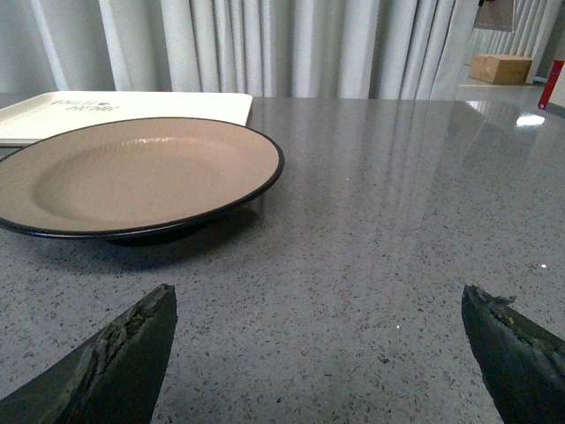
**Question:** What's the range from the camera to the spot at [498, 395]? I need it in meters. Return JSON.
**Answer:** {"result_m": 0.085}

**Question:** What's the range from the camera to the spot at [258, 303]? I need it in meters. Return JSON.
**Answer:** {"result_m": 0.211}

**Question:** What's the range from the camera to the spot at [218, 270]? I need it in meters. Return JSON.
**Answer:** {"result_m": 0.237}

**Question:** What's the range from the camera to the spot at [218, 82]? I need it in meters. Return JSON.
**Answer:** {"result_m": 0.689}

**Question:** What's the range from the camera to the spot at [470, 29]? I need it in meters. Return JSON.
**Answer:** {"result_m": 0.653}

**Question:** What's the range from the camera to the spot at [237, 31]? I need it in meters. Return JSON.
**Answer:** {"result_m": 0.632}

